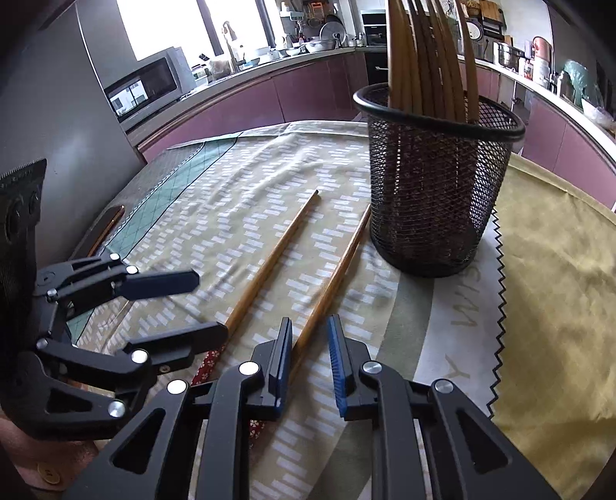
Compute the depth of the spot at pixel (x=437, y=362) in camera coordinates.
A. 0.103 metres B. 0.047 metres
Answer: A
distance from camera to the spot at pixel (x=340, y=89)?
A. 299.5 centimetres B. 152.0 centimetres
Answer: B
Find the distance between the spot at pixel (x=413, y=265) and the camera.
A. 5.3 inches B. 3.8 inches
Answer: A
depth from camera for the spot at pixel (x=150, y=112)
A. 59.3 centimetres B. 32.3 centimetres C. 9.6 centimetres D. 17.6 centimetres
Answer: A
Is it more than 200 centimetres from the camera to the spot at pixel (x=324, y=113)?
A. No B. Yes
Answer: A
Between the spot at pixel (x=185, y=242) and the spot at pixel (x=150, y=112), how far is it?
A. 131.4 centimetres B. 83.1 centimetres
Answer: B
